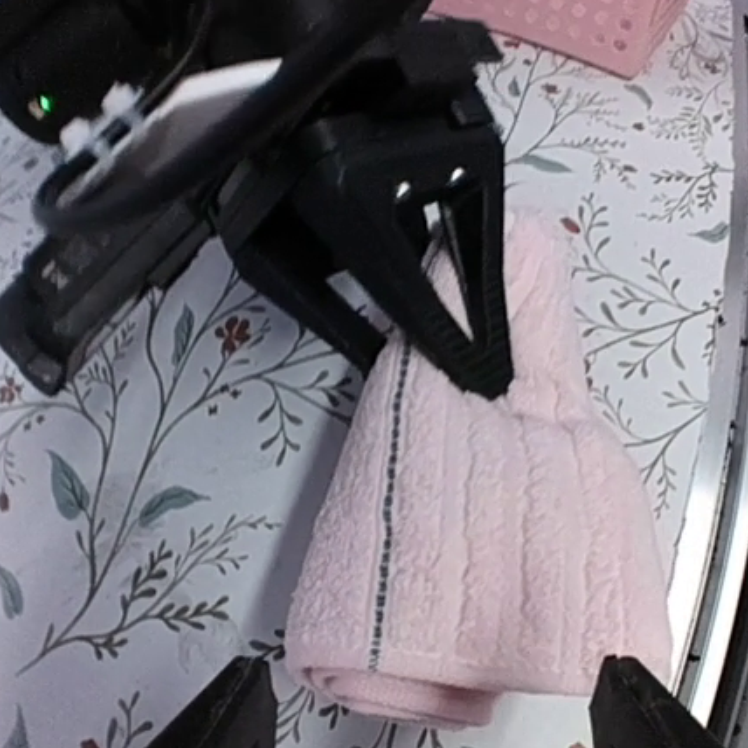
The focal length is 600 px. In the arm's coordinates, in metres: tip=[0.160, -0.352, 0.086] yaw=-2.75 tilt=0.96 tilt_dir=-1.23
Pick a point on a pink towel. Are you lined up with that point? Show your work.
Pink towel: pixel (483, 561)
Where the gripper would land if it went straight down: (426, 689)
Gap right in the image ~ 0.013 m
Gap up in the image ~ 0.028 m
Image right, in the arm's axes = (cos(yaw), sin(yaw)) = (cos(-2.75), sin(-2.75)) = (-0.924, -0.382)
Image up, in the arm's axes = (-sin(yaw), cos(yaw)) = (0.382, -0.924)
Move = gap right * image right + gap up * image up = 0.013 * (-0.924, -0.382) + 0.028 * (0.382, -0.924) = (-0.001, -0.031) m
New position = tip + move = (0.160, -0.352) + (-0.001, -0.031) = (0.159, -0.383) m
Distance to move = sqrt((-0.001)**2 + (-0.031)**2) = 0.031 m
Lined up (within 0.02 m)? 0.031 >= 0.02, so no
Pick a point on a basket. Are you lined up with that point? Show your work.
Basket: pixel (603, 20)
Where the gripper would land if it went straight down: (426, 689)
Gap right in the image ~ 0.108 m
Gap up in the image ~ 0.344 m
Image right, in the arm's axes = (cos(yaw), sin(yaw)) = (cos(-2.75), sin(-2.75)) = (-0.924, -0.382)
Image up, in the arm's axes = (-sin(yaw), cos(yaw)) = (0.382, -0.924)
Move = gap right * image right + gap up * image up = 0.108 * (-0.924, -0.382) + 0.344 * (0.382, -0.924) = (0.032, -0.359) m
New position = tip + move = (0.160, -0.352) + (0.032, -0.359) = (0.192, -0.711) m
Distance to move = sqrt(0.032**2 + (-0.359)**2) = 0.360 m
Lined up (within 0.02 m)? 0.360 >= 0.02, so no
